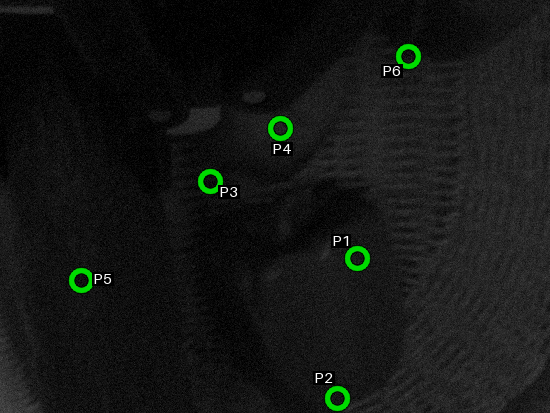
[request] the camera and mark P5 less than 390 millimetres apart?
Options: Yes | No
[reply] Yes
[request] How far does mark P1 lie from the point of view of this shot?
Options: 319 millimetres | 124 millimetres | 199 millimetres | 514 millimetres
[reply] 319 millimetres
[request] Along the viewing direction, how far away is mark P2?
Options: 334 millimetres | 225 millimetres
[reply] 334 millimetres
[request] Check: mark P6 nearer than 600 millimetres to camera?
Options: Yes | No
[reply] Yes
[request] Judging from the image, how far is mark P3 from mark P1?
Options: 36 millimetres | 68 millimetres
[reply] 68 millimetres
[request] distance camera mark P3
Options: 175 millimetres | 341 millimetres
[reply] 341 millimetres
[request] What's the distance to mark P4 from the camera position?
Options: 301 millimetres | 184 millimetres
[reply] 301 millimetres
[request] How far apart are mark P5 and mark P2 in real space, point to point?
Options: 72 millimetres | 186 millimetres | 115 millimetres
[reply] 186 millimetres
